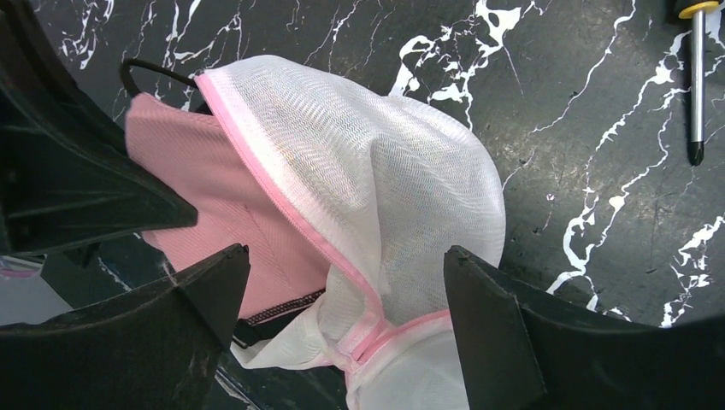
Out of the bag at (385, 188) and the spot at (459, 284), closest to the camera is the spot at (459, 284).
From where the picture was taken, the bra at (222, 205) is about 7.8 in away.
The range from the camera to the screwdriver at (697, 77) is 7.2 in.
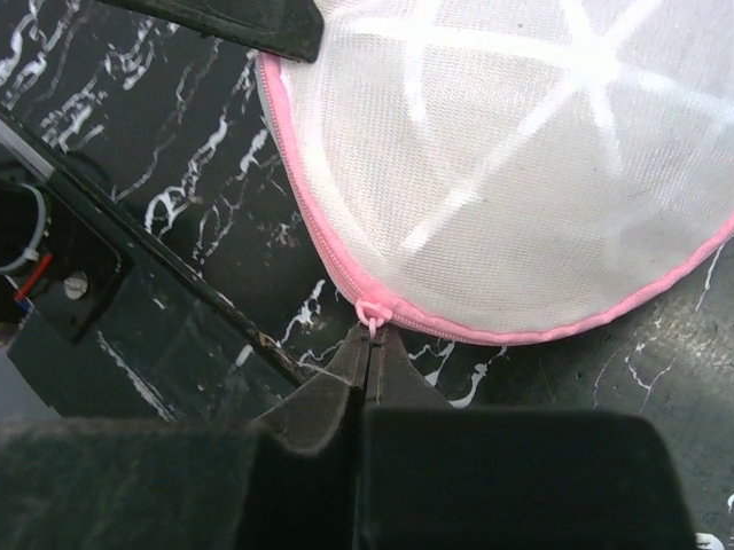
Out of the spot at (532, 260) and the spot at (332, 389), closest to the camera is the spot at (332, 389).
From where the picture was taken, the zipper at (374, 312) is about 5.4 in away.
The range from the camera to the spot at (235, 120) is 12.9 in.
